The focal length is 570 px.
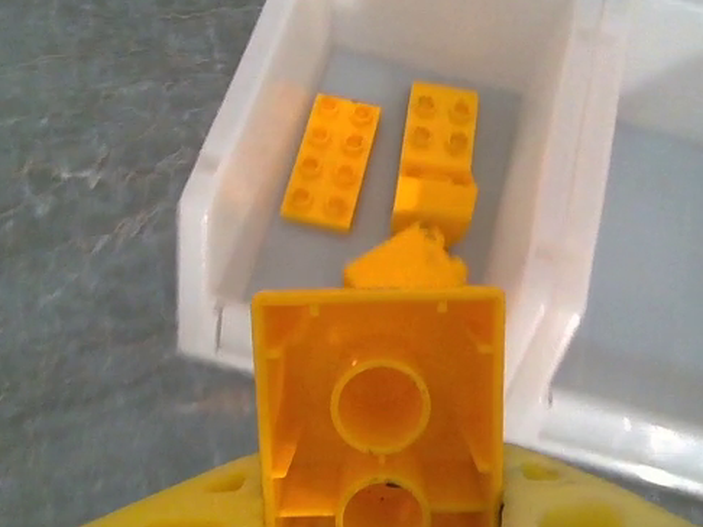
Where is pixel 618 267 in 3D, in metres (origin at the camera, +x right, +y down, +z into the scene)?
(0.124, 0.002, 0.258)

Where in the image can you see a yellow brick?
(381,414)

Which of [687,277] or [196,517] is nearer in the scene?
[196,517]

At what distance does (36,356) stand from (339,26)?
202mm

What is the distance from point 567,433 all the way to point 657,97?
0.536 ft

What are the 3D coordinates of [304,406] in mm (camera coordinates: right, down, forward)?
(-6, 19, 78)

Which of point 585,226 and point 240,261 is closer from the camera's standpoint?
point 585,226

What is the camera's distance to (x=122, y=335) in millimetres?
248

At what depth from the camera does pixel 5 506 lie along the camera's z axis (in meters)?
0.227

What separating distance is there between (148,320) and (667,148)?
26.1 centimetres

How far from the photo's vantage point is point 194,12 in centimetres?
30.2

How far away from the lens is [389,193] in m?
0.268

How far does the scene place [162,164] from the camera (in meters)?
0.274

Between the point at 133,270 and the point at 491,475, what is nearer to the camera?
the point at 491,475

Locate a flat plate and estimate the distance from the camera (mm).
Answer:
[331,161], 261 mm

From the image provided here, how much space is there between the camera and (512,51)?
257 millimetres

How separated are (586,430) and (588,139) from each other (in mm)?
103

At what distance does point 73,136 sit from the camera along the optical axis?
0.278m

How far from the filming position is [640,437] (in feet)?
0.643

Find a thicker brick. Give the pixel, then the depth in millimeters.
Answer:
(440, 161), 250 millimeters
